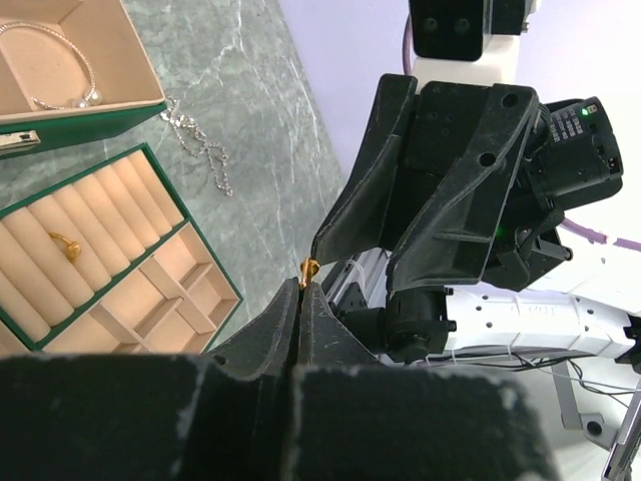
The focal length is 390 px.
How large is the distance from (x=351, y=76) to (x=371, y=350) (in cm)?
46.1

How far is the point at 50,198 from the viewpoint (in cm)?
22.7

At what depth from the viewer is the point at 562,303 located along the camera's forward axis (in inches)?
17.49

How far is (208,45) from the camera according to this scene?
0.43m

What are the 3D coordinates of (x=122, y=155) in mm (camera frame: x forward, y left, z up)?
(277, 140, 62)

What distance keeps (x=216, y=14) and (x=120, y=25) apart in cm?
24.4

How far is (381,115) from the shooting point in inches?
8.61

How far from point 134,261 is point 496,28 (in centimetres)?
26.3

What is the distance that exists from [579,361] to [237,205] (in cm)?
61.2

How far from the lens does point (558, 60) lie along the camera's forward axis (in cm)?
56.7

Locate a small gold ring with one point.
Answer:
(308, 269)

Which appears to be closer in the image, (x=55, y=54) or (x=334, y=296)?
(x=55, y=54)

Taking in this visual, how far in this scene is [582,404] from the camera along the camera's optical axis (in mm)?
667

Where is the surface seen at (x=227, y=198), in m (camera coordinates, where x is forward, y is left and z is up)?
(0.403, 0.094, 0.045)

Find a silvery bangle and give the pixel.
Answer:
(50,60)

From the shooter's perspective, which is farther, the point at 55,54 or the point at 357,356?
the point at 55,54

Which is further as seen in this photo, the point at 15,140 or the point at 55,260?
the point at 55,260

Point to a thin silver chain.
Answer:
(200, 140)

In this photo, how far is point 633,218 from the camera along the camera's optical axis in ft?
1.94

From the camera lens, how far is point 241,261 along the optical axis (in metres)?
0.40
